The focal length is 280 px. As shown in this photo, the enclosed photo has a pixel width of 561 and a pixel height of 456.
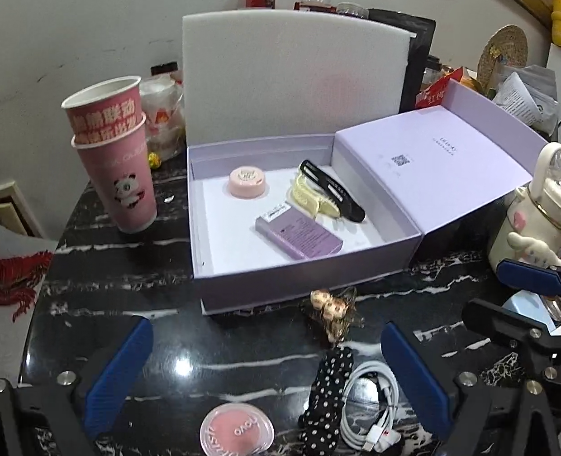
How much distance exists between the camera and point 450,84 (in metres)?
0.372

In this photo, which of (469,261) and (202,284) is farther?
(469,261)

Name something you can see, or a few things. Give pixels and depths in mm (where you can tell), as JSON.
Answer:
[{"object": "lilac box", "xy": [288, 279], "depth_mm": 238}, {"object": "coiled white cable", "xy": [372, 408]}, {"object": "round pink compact", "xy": [237, 434], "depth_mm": 161}, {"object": "polka-dot hair tie", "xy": [325, 404]}]

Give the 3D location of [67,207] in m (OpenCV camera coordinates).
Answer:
(-0.647, -0.071, 0.665)

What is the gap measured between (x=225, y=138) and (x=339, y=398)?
14.94 inches

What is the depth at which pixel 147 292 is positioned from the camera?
25.6 cm

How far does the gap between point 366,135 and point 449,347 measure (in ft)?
0.994

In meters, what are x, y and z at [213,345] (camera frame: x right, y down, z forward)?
(-0.058, 0.103, 0.223)

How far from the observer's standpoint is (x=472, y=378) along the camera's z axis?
0.062m

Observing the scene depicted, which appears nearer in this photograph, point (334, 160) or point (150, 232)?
point (150, 232)

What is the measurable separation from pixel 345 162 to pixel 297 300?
22.2 cm

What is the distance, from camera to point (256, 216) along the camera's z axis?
0.339 meters

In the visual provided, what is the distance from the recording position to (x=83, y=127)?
199 mm

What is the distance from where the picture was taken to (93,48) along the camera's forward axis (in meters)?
0.412

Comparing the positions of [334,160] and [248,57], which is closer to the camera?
[248,57]

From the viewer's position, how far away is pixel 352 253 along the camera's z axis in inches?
9.33

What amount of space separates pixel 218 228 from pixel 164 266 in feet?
0.256

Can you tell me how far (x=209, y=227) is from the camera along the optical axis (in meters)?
0.323
